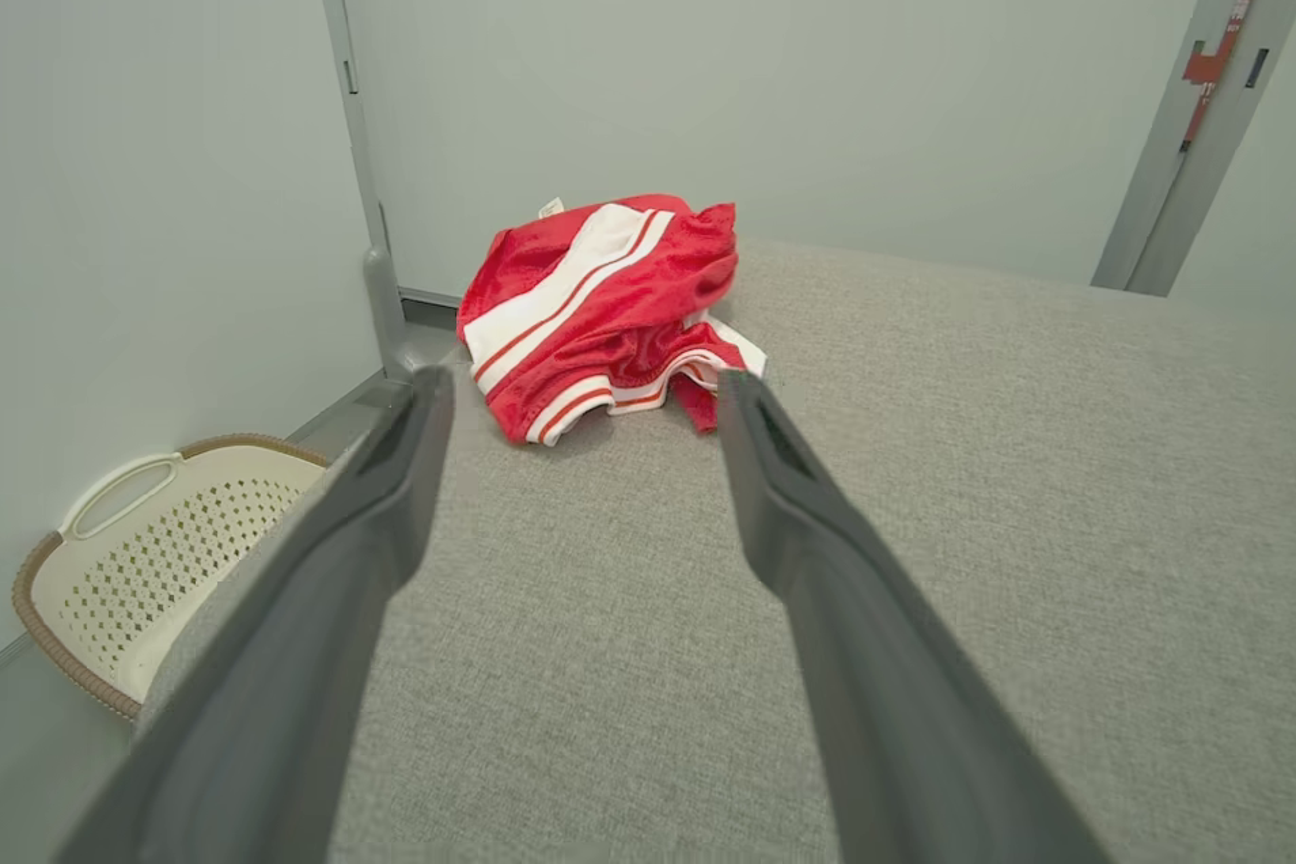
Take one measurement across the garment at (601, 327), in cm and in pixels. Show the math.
Actual span ~ 12.9 cm
Edge pixels: (468, 351), (709, 308)
Span in the image = sqrt((709 - 468)**2 + (351 - 308)**2) = 245 px
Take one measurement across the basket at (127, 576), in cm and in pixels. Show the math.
Actual span ~ 24.6 cm
Edge pixels: (57, 666), (239, 434)
Span in the image = sqrt((239 - 57)**2 + (666 - 434)**2) = 295 px
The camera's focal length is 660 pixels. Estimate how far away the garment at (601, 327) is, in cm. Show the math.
Depth = focal length * actual span / span in the image = 660 * 12.9 / 245 = 34.8 cm
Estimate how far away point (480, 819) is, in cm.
20.1
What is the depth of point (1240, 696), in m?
0.202
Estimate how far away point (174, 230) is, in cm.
60.1
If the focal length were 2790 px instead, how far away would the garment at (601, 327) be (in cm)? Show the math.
Depth = focal length * actual span / span in the image = 2790 * 12.9 / 245 = 146.9 cm
